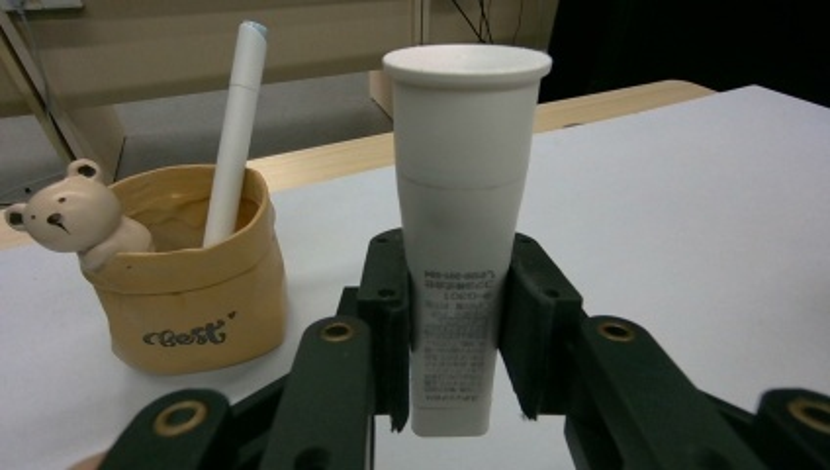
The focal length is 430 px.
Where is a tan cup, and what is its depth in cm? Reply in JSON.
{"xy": [190, 298], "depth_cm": 16.9}
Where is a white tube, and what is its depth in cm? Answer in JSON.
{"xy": [464, 87], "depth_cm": 6.2}
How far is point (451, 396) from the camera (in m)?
0.10
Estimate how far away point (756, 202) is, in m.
0.33
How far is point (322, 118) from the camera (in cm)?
202.7
